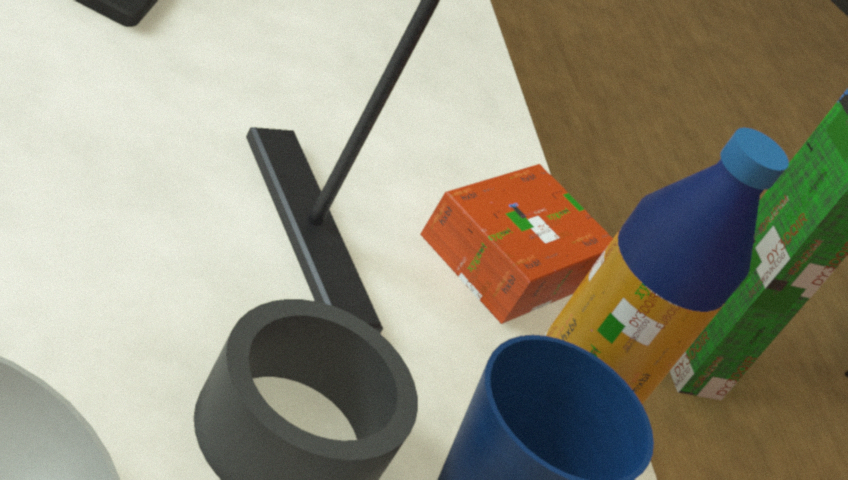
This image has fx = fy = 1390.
In reality, the bottle is 6.4 cm wide.
The estimate for the length of the bottle is 14.3 cm.
The range from the camera to the box is 82.3 cm.
The roll of tape appears at a camera distance of 70.9 cm.
